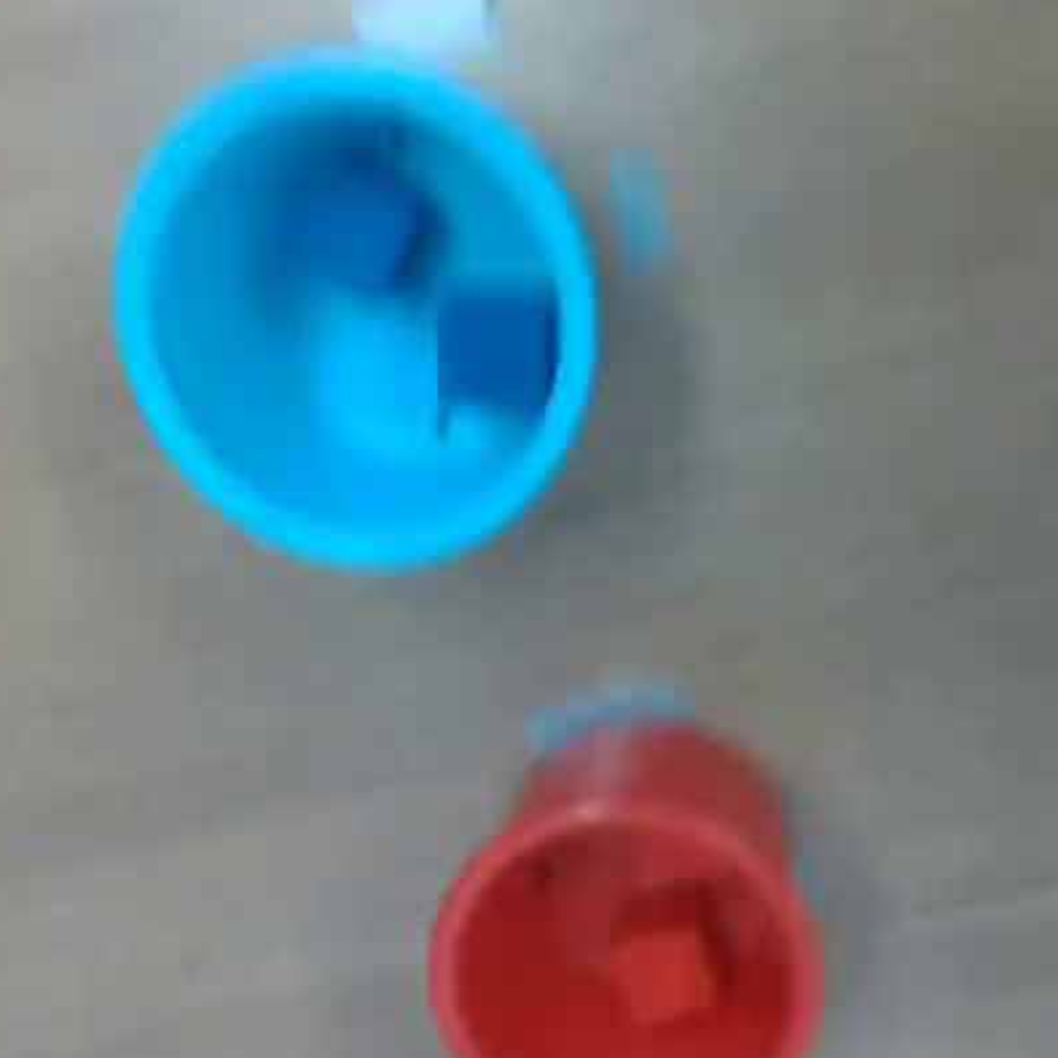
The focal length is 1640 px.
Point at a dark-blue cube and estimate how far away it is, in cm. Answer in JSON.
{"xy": [495, 326], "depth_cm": 39.0}
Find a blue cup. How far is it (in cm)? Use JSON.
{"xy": [285, 385], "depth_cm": 39.8}
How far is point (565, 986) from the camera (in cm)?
45.5
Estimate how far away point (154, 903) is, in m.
0.48
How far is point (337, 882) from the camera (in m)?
0.47
